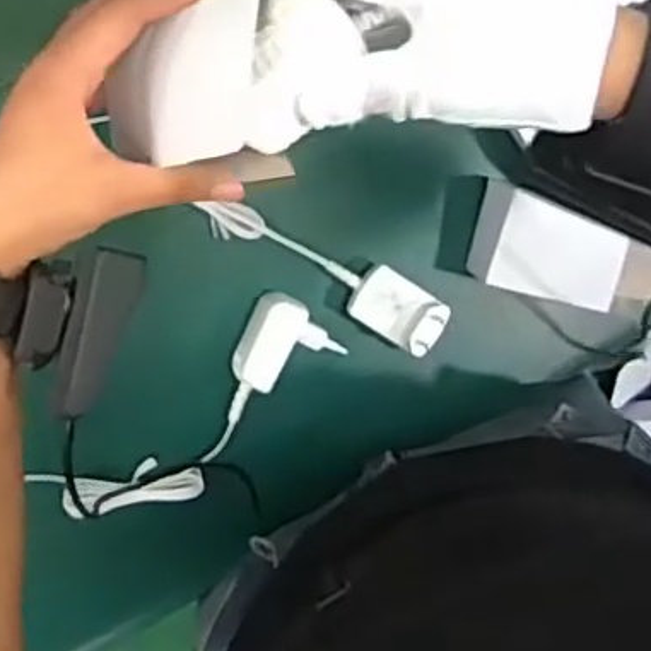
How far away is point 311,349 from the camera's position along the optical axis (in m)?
0.64

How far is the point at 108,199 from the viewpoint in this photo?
0.39 metres

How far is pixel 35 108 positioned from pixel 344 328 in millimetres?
317

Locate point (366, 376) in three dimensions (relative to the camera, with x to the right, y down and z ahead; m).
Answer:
(0.027, 0.033, 0.662)

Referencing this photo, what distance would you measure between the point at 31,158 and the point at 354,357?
0.32 meters

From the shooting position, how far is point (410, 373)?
0.67 meters

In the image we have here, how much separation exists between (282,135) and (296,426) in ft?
1.00

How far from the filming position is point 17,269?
0.39m

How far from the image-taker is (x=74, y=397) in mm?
393

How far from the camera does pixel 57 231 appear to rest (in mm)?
394

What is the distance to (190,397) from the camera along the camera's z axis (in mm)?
664

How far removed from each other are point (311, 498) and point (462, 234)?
201 mm

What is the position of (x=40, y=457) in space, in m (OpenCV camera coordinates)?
(-0.182, 0.083, 0.642)

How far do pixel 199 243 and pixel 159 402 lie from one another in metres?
0.11

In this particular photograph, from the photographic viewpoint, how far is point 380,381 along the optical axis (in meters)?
0.67

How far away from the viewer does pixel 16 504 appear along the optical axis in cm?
42.4

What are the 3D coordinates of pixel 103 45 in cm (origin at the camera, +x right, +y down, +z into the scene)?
(-8.5, -10.8, 37.9)

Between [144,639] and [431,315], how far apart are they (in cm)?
29.4

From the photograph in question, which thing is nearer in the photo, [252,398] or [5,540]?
[5,540]
